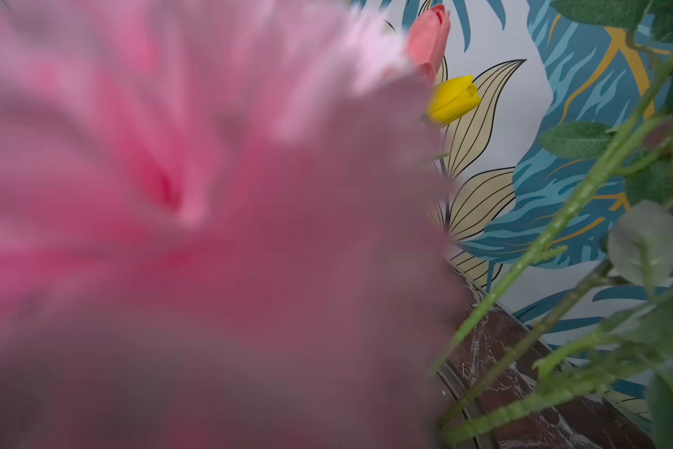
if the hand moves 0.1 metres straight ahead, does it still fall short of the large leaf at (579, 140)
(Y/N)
N

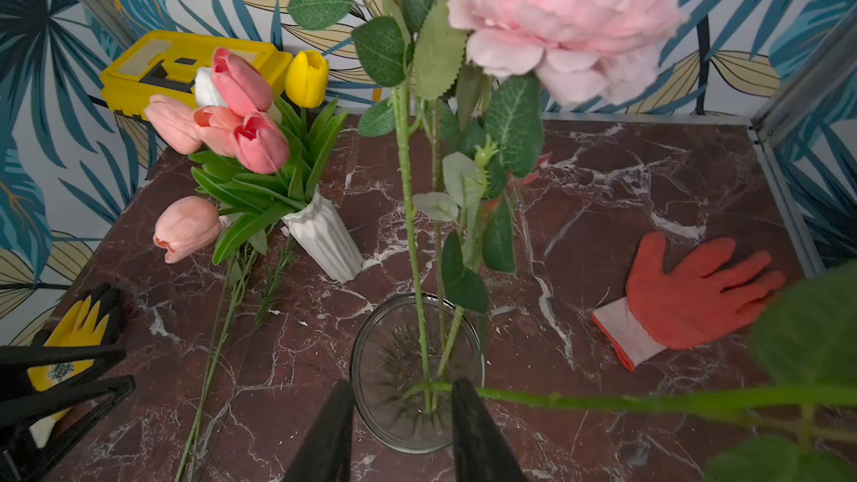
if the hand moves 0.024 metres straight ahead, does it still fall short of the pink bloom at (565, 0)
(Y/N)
Y

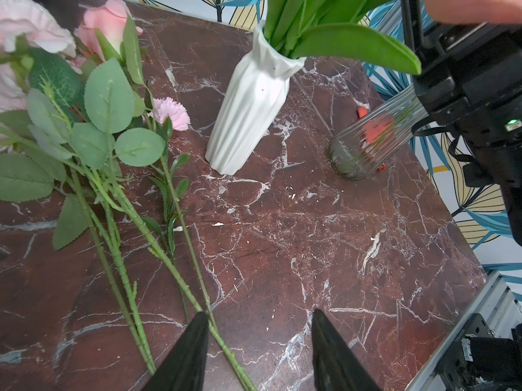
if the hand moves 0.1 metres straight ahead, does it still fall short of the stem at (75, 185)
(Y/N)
Y

